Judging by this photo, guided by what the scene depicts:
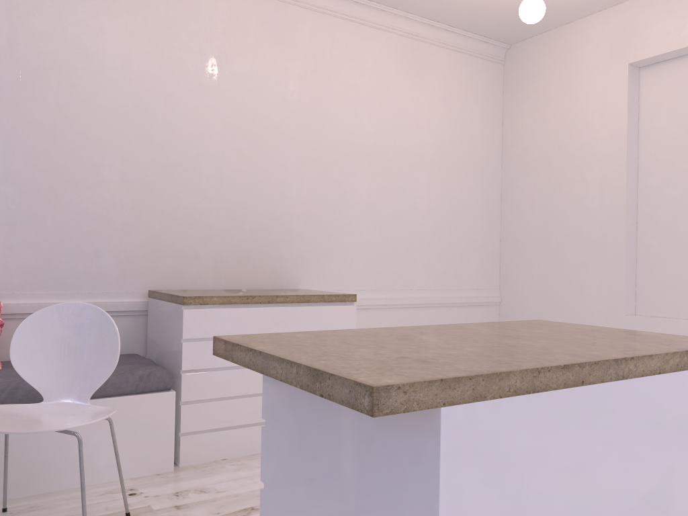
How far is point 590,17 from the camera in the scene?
14.7 feet

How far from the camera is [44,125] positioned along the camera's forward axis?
128 inches

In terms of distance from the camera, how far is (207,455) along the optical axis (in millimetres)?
3021

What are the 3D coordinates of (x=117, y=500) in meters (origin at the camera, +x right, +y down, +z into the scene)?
(-0.96, 1.03, 2.52)

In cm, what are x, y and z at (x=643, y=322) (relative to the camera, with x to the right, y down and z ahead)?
(205, 44, 407)

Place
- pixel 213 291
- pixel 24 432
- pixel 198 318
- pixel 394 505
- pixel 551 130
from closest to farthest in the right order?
pixel 394 505 < pixel 24 432 < pixel 198 318 < pixel 213 291 < pixel 551 130

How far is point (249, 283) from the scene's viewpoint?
12.8 feet

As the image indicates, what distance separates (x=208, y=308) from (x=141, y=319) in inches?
27.7

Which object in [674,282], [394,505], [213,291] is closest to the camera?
[394,505]

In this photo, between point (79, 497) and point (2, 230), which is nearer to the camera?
point (79, 497)

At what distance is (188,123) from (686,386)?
3114mm

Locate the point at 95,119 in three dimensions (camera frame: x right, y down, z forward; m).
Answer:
(-1.41, -0.78, 3.38)

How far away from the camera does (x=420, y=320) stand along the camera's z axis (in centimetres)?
468

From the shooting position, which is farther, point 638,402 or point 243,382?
point 243,382

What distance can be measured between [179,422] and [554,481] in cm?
226

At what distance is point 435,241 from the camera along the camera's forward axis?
4.77 metres

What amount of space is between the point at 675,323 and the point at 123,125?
3.67 metres

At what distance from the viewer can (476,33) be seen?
16.0 feet

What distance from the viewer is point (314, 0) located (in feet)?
13.6

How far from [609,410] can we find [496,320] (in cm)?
405

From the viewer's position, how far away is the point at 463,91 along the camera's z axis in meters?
4.93

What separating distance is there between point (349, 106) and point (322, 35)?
0.52 m

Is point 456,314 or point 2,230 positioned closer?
point 2,230
